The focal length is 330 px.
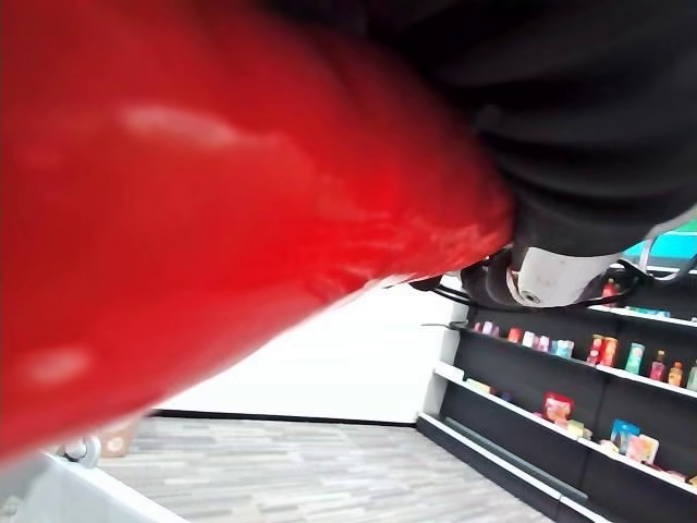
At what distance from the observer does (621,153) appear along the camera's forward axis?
0.197 feet

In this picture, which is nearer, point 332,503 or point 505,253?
point 505,253

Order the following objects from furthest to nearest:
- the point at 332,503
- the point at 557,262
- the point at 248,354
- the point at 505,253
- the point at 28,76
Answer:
the point at 332,503 > the point at 505,253 > the point at 557,262 > the point at 248,354 > the point at 28,76

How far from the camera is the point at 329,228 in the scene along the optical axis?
52 mm

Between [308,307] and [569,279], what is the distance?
8.0 centimetres

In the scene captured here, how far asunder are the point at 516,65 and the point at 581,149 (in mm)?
21

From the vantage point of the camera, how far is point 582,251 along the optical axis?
8.3 cm

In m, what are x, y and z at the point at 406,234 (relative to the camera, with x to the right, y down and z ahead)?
(0.009, -0.007, 0.065)

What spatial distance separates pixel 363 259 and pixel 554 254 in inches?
2.32

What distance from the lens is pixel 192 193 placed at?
4.1 centimetres

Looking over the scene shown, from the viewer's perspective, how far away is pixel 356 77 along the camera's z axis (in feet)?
0.180

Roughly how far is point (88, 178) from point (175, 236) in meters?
0.010

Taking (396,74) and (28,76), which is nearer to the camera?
(28,76)

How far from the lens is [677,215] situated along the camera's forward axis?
0.070 m

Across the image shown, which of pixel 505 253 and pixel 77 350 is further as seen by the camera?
pixel 505 253

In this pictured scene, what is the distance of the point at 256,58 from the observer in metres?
0.045

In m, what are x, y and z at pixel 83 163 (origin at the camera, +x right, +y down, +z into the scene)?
(-0.030, -0.011, 0.035)

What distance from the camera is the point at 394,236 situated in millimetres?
63

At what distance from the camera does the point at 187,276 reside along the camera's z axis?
0.042 m

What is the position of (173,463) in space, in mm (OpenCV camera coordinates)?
(-877, 910, 1558)

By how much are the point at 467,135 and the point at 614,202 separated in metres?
0.034

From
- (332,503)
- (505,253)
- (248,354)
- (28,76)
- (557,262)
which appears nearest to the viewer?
(28,76)
